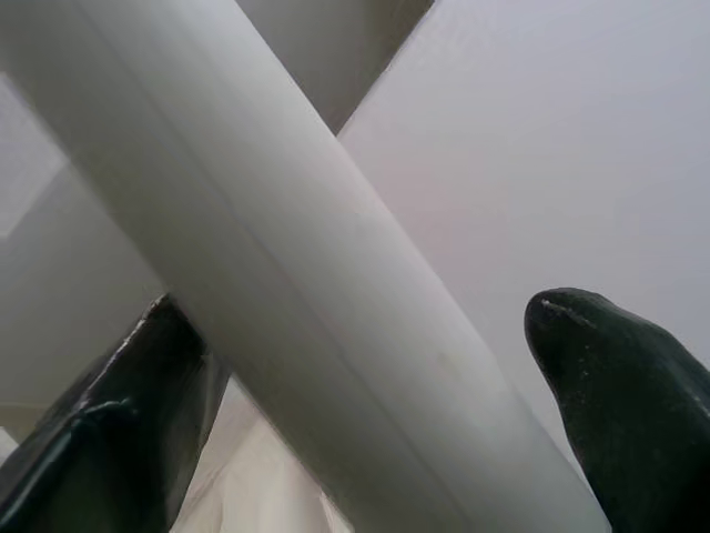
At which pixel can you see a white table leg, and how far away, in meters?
(277,254), 0.060 meters

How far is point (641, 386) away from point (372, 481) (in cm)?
4.2

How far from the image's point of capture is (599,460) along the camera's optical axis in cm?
7.3

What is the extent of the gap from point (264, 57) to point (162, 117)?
18 millimetres

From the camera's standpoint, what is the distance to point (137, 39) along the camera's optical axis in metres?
0.060

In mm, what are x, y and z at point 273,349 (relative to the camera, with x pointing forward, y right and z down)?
(62, -11, 12)

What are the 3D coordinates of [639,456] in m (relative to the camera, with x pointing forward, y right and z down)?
(0.065, 0.042, 0.029)

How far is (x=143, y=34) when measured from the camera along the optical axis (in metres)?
0.060

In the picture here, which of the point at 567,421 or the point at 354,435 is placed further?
the point at 567,421

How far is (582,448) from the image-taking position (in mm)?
78

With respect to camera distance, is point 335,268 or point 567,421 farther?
point 567,421

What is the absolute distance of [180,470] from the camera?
0.227 feet

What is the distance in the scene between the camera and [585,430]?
78 mm

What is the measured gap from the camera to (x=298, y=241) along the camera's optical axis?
61 mm

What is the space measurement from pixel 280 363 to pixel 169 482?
0.084 ft

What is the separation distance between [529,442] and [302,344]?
0.038m

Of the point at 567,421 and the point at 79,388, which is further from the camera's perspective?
the point at 567,421

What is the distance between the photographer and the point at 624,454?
68 mm
